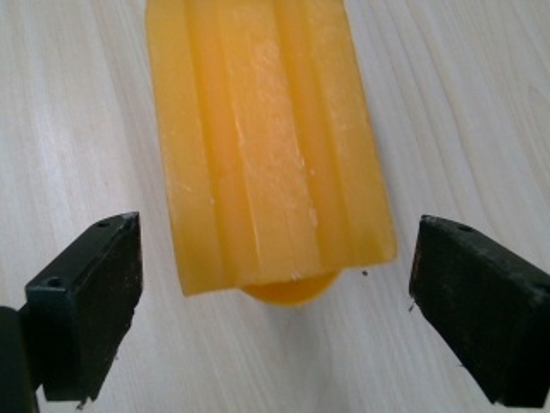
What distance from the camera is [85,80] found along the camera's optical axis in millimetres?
204

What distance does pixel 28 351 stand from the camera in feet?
0.188

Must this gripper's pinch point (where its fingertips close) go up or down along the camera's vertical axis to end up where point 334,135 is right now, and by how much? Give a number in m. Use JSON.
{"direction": "up", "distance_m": 0.030}

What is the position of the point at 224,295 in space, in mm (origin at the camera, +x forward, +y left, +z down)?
(196, 27, 47)

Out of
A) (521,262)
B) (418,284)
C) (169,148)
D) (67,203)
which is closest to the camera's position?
(521,262)

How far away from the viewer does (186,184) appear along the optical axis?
0.118 metres

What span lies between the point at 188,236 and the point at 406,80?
171mm

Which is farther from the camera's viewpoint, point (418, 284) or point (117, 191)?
point (117, 191)

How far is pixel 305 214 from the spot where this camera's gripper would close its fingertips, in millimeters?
14

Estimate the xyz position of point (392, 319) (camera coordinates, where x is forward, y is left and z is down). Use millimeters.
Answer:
(205, -62, 60)

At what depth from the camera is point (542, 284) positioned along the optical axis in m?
0.069

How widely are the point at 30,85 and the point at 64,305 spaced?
0.638ft

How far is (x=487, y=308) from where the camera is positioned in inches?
2.99

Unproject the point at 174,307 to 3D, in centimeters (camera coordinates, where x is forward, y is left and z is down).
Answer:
(19.2, 5.3, 5.3)

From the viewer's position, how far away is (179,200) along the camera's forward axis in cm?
11.7

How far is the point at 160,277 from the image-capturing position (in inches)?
7.62

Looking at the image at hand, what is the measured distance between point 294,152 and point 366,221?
3.2cm

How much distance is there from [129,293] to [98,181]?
134mm

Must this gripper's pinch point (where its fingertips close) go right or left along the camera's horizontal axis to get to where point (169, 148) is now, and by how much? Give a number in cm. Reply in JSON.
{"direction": "left", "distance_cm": 3.3}

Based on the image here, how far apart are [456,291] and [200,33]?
0.108 m

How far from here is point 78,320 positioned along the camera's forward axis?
6.3cm

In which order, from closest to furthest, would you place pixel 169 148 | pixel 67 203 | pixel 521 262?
pixel 521 262
pixel 169 148
pixel 67 203

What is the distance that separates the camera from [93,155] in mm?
199

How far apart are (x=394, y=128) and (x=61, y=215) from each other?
0.629 ft

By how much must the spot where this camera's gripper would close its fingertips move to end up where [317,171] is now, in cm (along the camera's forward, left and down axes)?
(0.9, -1.5, -1.8)

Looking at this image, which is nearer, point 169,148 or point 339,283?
point 169,148

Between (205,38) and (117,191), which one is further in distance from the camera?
(117,191)
